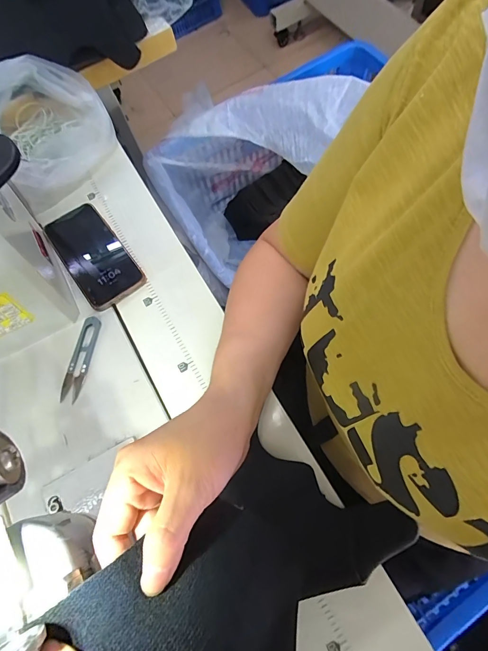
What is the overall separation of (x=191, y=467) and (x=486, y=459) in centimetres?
15.8

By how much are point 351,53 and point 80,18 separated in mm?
599

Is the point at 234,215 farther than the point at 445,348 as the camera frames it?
Yes

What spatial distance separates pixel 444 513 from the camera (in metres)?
0.20

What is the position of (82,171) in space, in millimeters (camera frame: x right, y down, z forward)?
(-232, -222, 507)

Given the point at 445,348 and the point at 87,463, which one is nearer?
the point at 445,348

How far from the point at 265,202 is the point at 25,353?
72.4 centimetres

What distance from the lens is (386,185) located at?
0.22 meters

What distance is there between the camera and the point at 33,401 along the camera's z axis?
0.39 meters

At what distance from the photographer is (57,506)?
1.137 ft

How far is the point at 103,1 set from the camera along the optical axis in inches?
20.32

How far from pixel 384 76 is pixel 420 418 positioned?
21.8 centimetres

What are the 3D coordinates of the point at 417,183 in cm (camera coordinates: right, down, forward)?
(10.2, -8.4, 20.8)

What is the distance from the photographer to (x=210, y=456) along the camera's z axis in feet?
0.68

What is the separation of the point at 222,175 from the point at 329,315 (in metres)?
0.75

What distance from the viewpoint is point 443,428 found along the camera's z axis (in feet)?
0.67

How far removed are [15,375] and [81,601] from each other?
29.8 cm

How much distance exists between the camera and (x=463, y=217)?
0.19m

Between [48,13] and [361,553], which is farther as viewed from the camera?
[48,13]

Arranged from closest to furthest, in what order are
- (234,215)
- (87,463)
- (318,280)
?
(318,280) < (87,463) < (234,215)

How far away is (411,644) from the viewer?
0.30m

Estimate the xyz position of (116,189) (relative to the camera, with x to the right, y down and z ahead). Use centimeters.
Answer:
(-19.0, -20.3, 52.7)

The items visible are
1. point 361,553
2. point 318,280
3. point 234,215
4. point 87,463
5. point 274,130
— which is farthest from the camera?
point 234,215
